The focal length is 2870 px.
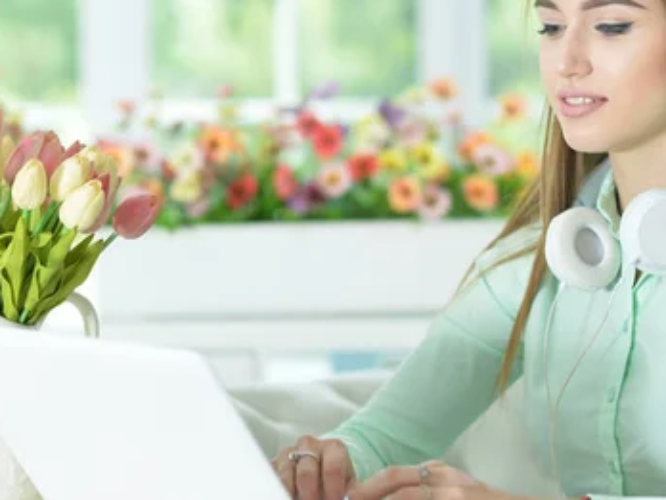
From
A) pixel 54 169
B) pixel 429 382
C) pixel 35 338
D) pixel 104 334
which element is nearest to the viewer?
pixel 35 338

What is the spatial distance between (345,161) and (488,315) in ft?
8.61

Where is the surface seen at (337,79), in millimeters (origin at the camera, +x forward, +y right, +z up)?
(7971, 13, 473)

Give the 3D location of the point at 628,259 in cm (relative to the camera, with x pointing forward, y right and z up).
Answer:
(274, 28, -1)

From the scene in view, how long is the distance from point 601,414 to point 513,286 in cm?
22

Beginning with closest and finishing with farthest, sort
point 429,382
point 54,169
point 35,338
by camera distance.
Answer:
point 35,338, point 54,169, point 429,382

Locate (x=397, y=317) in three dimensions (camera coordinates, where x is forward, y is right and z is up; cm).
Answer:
(559, 12, -13)

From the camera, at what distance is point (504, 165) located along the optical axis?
226 inches

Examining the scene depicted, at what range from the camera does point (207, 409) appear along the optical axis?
192cm

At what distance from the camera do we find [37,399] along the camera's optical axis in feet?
7.13

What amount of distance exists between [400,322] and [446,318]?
242 cm

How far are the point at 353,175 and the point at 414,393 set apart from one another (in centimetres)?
267

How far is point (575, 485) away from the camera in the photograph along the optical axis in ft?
9.78

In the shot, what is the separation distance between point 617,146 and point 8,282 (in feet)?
2.12

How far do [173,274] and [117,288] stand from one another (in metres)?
0.11

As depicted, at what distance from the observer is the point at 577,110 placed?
2.75 meters

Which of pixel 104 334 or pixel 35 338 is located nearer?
pixel 35 338

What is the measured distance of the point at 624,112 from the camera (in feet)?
9.00

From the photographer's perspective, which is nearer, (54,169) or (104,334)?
(54,169)

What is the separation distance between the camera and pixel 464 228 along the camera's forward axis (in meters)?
5.57

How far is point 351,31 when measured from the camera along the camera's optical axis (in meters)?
7.94

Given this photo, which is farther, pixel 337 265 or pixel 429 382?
pixel 337 265

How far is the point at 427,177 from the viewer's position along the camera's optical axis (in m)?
5.65
